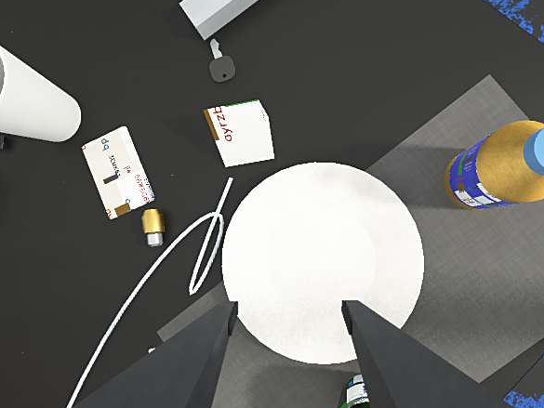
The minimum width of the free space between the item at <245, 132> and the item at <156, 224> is 8.0 cm.
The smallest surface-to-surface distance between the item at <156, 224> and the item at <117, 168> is 1.1 cm.
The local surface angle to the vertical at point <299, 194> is 67°.
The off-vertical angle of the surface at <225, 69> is 89°.
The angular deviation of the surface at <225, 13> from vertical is 0°.
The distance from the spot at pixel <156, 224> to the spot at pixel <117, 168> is 8.1 cm.
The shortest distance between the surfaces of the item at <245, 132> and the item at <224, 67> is 4.4 cm.
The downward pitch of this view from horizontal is 80°.
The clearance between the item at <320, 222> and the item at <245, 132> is 2.7 cm.
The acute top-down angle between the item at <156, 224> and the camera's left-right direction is 83°.
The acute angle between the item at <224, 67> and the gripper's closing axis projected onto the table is 73°.
